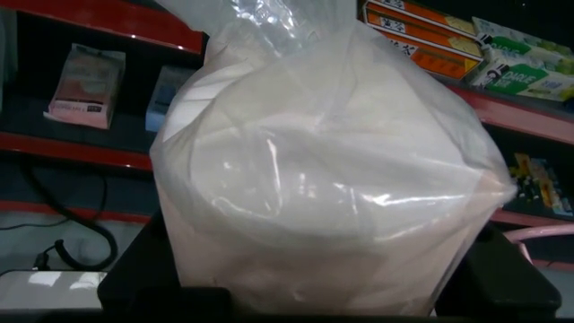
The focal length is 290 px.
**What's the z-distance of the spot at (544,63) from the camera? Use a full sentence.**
The spot at (544,63) has a depth from the camera of 17.1 in.

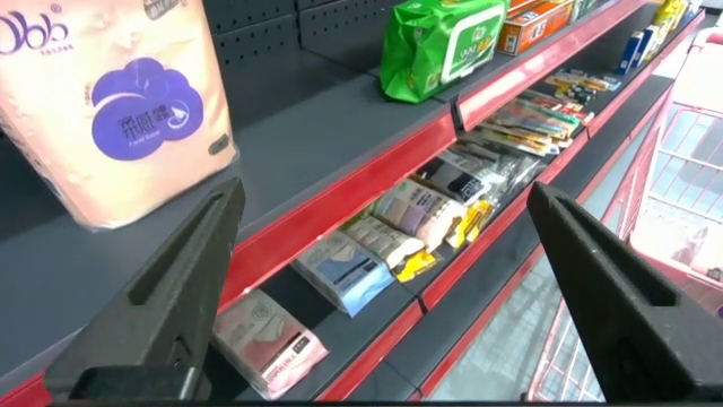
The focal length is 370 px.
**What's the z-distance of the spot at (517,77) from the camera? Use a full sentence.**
The spot at (517,77) has a depth from the camera of 21.1 in.

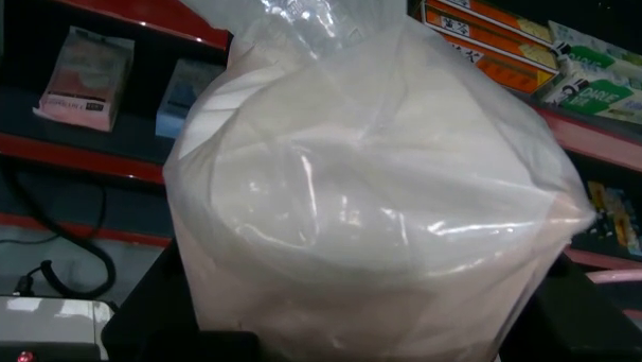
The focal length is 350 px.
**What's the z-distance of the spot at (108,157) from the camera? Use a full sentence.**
The spot at (108,157) has a depth from the camera of 26.2 in.

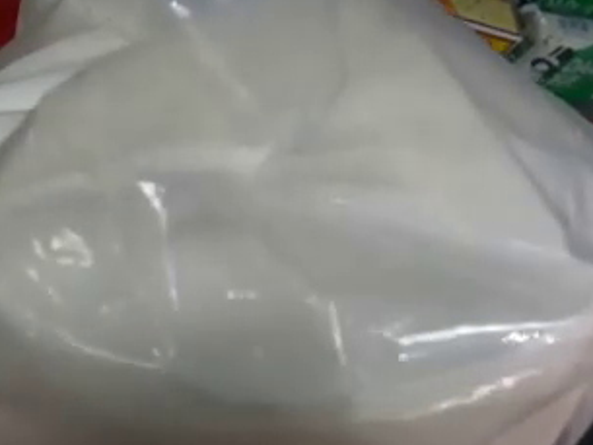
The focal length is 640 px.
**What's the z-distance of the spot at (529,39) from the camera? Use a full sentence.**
The spot at (529,39) has a depth from the camera of 18.3 in.

